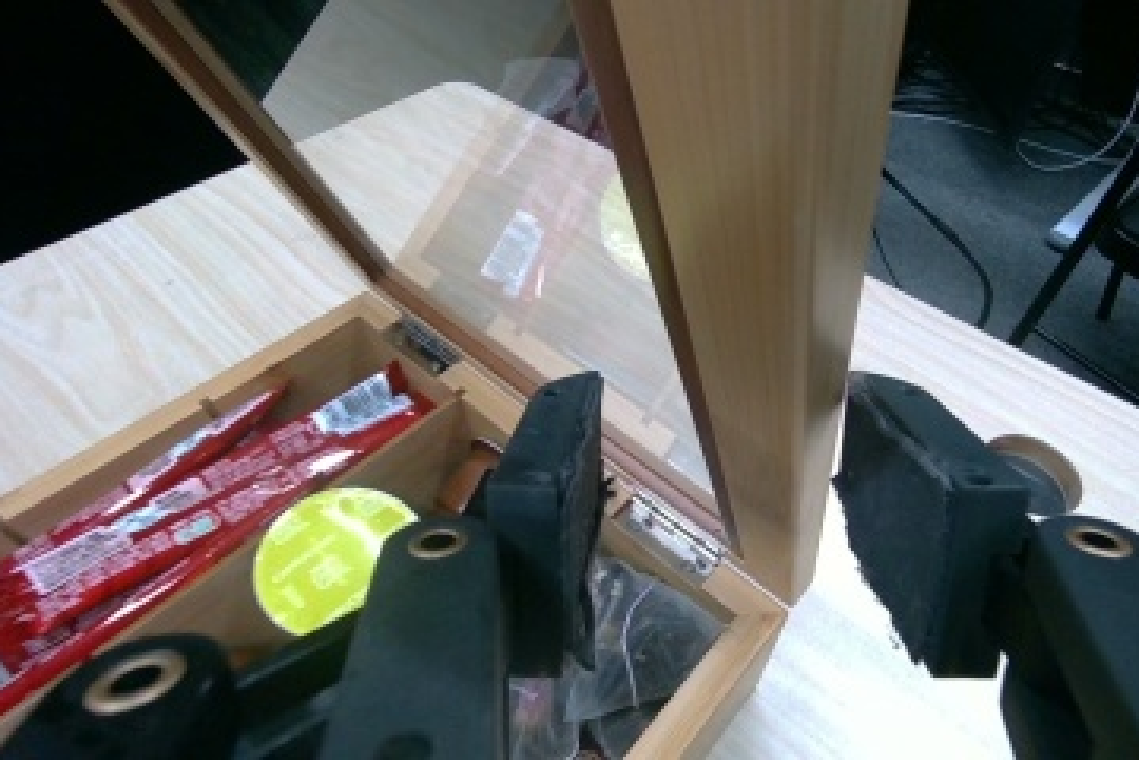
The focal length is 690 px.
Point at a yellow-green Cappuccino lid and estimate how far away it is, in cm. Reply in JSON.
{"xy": [321, 543], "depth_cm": 22.7}
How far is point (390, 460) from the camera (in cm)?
25.8
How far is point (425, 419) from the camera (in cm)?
26.3
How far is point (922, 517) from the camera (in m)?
0.075
